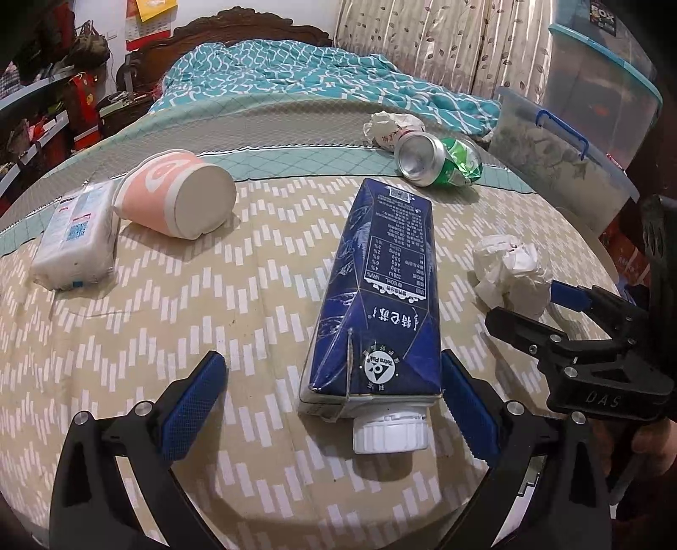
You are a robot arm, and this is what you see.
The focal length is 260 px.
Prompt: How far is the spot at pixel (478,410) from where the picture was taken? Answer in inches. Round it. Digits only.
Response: 3

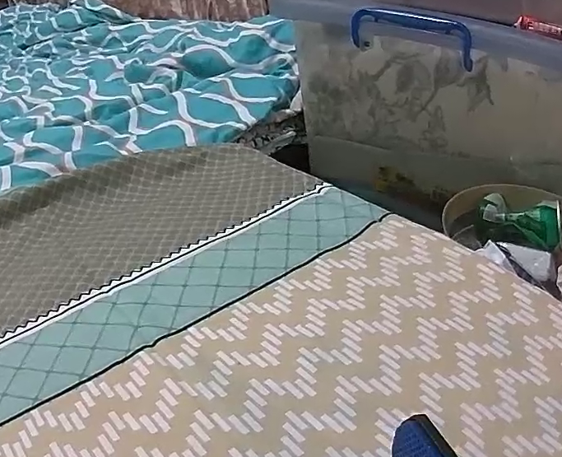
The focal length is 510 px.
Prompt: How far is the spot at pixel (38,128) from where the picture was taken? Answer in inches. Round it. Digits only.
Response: 31

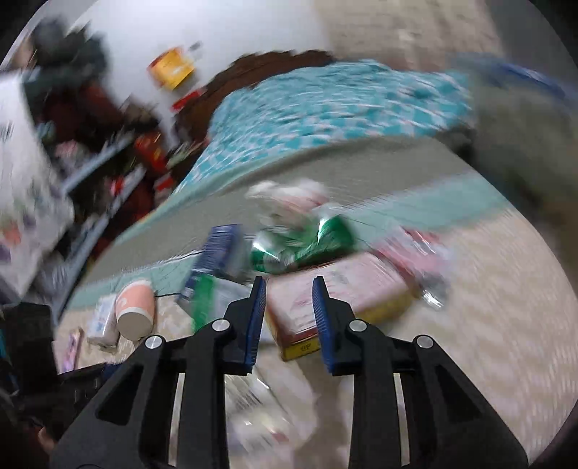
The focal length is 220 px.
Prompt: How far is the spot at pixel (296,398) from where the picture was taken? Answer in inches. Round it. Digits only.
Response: 6

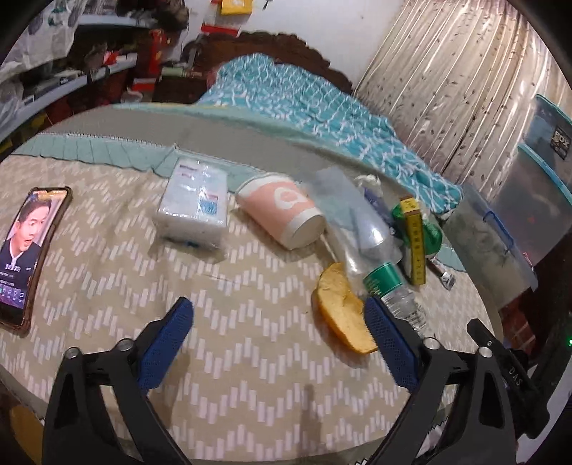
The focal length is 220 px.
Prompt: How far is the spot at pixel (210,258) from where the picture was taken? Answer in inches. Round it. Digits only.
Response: 8

